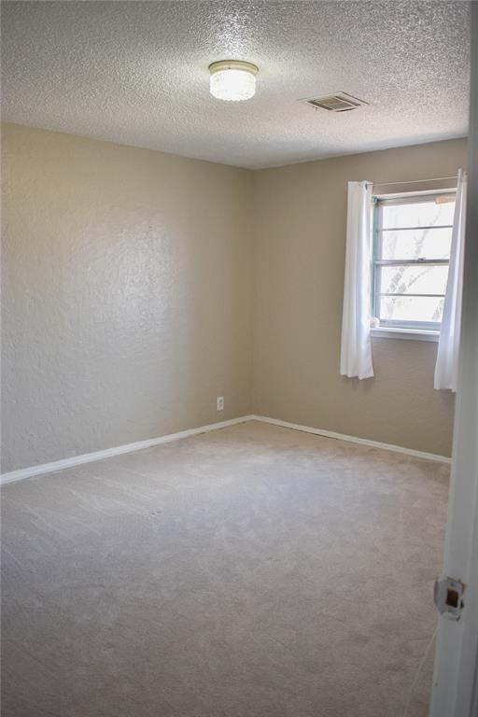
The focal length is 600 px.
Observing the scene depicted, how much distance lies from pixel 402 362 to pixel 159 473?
2.08 meters

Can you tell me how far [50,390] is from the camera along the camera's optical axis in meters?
4.26

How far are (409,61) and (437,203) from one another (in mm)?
1969

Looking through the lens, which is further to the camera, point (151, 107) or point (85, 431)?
point (85, 431)

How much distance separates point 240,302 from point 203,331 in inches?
21.8

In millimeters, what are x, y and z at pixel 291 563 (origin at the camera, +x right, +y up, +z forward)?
(261, -1012, 2963)

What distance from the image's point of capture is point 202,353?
17.6ft

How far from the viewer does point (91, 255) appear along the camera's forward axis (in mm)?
4422

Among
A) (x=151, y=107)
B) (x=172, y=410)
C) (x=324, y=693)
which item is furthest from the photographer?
(x=172, y=410)

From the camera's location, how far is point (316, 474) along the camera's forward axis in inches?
168

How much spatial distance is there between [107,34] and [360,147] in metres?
2.68

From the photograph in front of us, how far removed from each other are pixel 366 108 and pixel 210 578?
2.73m

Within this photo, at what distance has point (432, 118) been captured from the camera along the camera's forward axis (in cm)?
372

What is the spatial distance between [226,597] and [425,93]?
273cm

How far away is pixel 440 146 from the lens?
4.39m

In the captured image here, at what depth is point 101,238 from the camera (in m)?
4.47

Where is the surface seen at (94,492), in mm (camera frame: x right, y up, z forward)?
(-931, -865, 3873)

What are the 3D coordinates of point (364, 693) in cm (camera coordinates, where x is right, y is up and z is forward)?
(43, -115, 207)

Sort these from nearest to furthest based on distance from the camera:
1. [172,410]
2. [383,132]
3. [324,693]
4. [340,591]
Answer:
1. [324,693]
2. [340,591]
3. [383,132]
4. [172,410]

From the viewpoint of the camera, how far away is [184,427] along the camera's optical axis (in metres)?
5.25

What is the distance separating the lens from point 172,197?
4957 mm

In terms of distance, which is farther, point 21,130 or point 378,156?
point 378,156

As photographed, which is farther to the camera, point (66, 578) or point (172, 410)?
point (172, 410)
